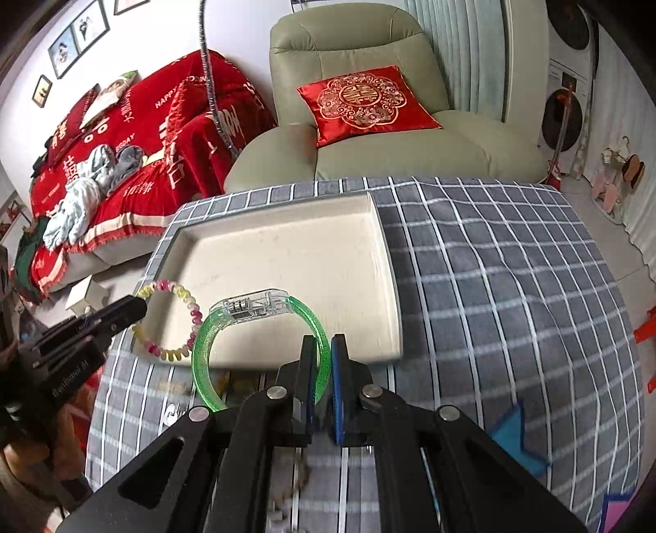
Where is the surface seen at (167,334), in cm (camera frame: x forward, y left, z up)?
(26.6, 19.0, -6.7)

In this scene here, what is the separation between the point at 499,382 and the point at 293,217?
0.309m

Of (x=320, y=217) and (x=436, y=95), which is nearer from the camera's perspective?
(x=320, y=217)

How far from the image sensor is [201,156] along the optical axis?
2.295ft

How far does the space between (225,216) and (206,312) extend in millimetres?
141

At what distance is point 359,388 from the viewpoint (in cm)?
8.1

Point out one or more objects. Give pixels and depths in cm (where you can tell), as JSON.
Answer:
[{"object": "grey checked cloth", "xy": [492, 288], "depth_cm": 22.6}, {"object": "clear green bangle", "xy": [205, 352]}, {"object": "beaded bracelet", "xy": [188, 300]}]

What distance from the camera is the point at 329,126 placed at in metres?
0.696

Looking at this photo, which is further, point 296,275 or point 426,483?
point 296,275

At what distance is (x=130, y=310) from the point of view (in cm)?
15.4

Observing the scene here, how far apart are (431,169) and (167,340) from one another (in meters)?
0.636

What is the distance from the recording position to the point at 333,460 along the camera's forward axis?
167 mm

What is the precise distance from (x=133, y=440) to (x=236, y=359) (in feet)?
0.597

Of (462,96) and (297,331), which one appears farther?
(462,96)

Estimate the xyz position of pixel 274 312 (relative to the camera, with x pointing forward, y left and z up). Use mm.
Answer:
(142, 27, -18)

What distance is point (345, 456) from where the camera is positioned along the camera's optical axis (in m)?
0.168

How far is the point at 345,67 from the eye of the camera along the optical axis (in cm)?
76.7

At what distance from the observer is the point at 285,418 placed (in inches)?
2.76
